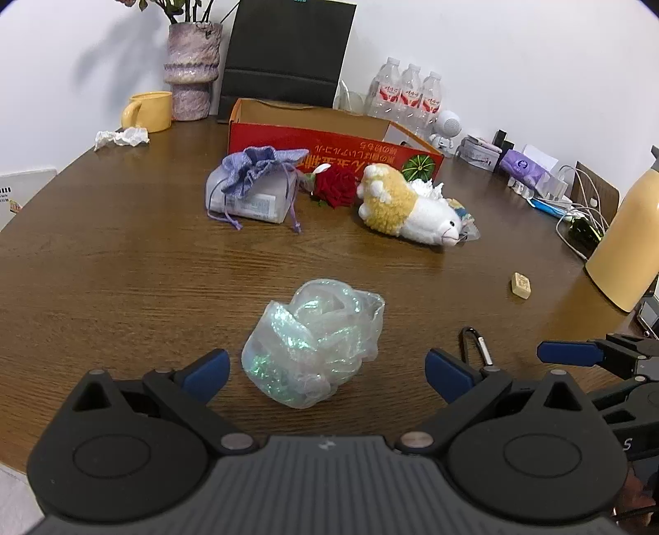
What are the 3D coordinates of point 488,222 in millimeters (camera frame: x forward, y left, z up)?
(466, -271, 90)

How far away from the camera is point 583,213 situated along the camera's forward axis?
2.445 ft

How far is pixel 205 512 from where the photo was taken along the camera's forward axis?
0.121 ft

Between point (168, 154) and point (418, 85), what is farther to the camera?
point (418, 85)

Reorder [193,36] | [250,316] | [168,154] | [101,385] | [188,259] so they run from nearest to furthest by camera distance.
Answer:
[101,385], [250,316], [188,259], [168,154], [193,36]

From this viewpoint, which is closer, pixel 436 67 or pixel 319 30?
pixel 319 30

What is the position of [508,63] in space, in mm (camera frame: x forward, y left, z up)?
(667, -563, 665)

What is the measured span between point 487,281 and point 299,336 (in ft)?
0.94

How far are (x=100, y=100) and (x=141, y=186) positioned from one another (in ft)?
1.95

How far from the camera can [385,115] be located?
73.0 cm

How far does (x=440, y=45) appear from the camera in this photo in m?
0.64

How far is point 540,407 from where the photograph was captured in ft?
0.21

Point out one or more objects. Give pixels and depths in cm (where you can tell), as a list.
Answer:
- red box [329,140]: 39.6 cm
- yellow flask [626,238]
- plush animal [407,212]: 31.5 cm
- red rose [335,189]: 36.2 cm
- clear plastic case [255,203]
- iridescent bag [313,343]

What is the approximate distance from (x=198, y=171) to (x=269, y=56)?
0.36 metres

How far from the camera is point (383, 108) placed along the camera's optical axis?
28.08 inches

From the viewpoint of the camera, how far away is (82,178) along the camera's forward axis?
1.073 feet

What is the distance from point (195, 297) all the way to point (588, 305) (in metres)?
0.52

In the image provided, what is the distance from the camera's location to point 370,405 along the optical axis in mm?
182
